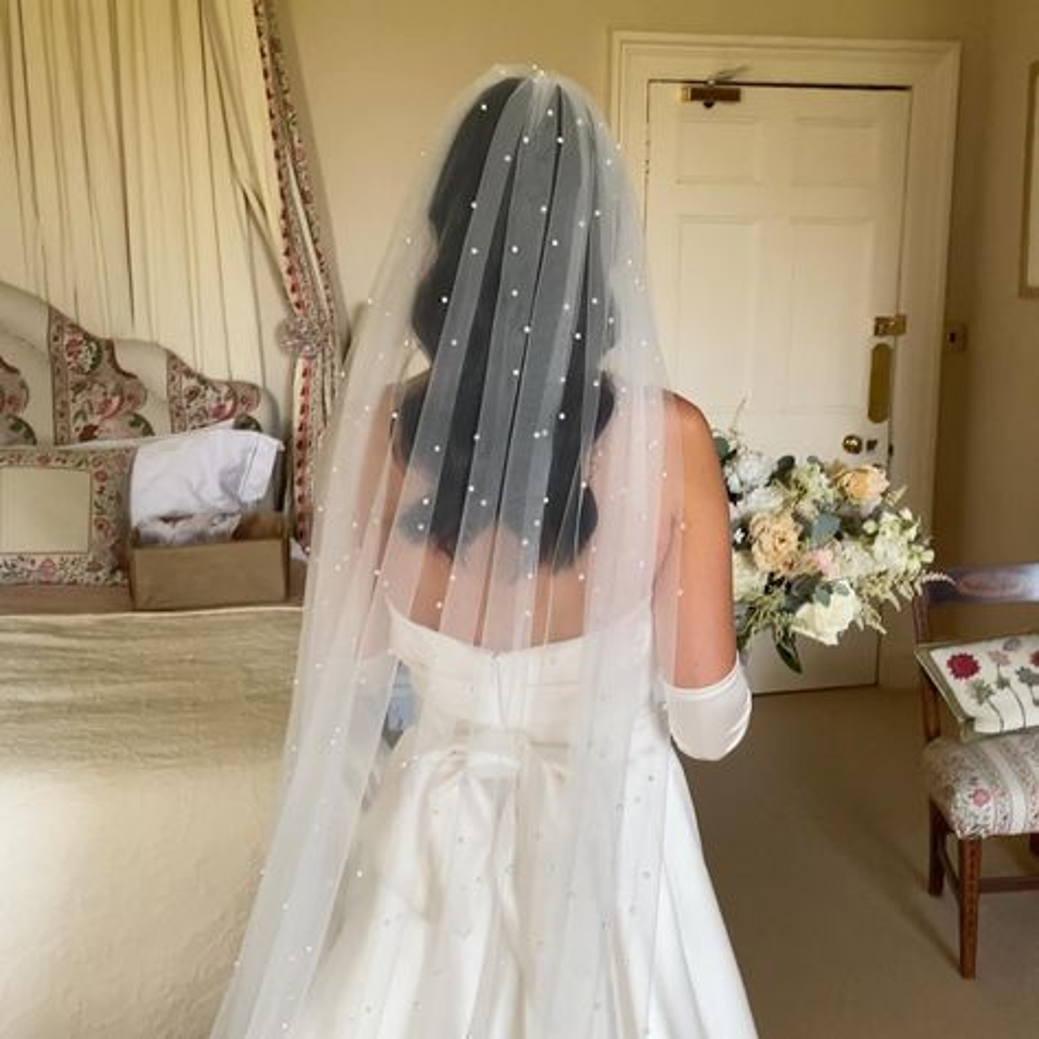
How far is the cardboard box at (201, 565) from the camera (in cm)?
269.5
